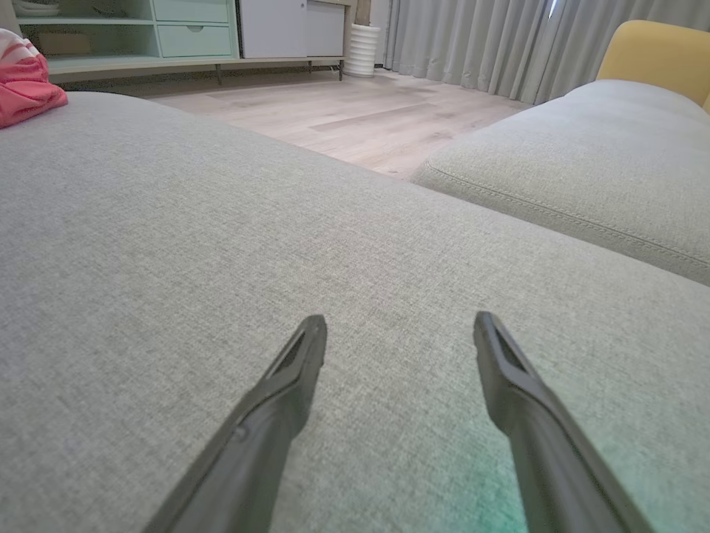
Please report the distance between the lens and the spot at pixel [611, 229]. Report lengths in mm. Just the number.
367
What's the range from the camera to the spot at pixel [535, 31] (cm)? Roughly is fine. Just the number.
286
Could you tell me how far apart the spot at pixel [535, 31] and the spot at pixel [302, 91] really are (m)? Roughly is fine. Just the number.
1.98
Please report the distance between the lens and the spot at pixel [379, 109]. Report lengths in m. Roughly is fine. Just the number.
2.22
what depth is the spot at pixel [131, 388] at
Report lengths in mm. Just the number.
112
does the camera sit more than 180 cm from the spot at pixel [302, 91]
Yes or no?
yes
